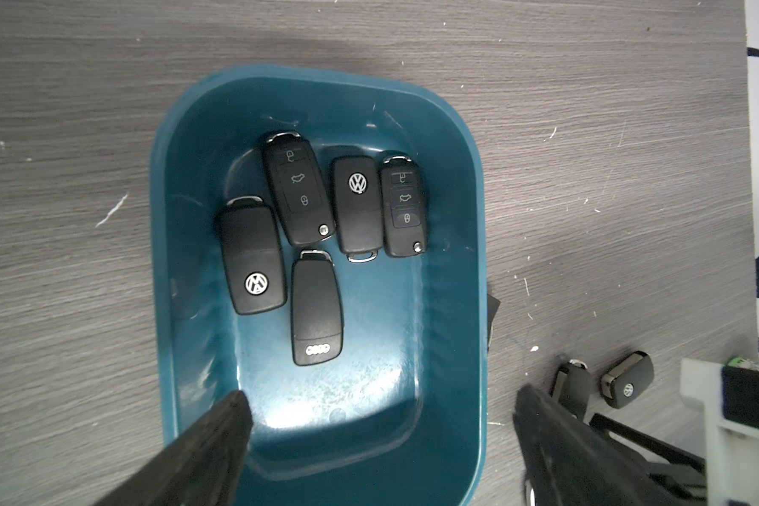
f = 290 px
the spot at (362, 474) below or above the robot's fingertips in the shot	below
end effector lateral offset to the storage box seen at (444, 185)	right: 0.04 m
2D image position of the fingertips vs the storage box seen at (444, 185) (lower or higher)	lower
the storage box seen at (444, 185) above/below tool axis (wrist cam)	up: 0.04 m
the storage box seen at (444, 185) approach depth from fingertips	0.12 m
